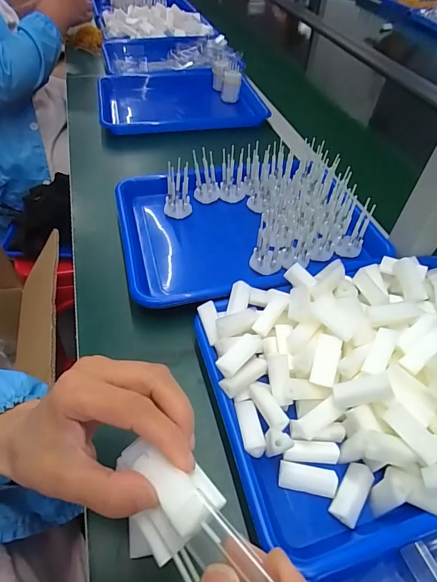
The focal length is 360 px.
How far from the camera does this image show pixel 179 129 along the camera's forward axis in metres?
0.70

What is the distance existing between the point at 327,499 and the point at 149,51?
1072 millimetres

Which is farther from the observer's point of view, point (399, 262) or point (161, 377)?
point (399, 262)

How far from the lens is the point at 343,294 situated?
345mm

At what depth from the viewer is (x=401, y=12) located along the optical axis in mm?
1581

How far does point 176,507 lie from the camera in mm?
177

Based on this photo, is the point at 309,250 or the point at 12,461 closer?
the point at 12,461

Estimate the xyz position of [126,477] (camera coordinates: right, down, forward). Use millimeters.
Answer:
(-47, 95, 184)

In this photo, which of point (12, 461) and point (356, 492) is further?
point (356, 492)

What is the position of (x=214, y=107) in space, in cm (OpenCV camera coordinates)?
(-0.8, -43.2, 85.3)

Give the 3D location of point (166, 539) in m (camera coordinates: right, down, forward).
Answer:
(-0.026, 0.127, 0.186)

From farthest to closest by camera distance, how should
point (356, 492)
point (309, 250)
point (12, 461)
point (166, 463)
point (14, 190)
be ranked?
point (14, 190) > point (309, 250) > point (356, 492) > point (12, 461) > point (166, 463)

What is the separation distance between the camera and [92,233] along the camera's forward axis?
77.3cm

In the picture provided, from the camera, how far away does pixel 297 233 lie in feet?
1.61

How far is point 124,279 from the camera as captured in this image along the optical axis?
816 millimetres

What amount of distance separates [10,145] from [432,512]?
3.639ft

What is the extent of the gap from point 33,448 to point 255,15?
8.532ft

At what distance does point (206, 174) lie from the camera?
524 mm

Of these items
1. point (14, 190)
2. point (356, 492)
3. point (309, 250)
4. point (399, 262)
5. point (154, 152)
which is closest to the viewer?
point (356, 492)

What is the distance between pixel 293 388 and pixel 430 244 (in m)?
0.27

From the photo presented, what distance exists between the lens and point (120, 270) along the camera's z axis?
31.67 inches

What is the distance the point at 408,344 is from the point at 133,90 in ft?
2.69

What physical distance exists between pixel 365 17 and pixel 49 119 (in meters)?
1.61
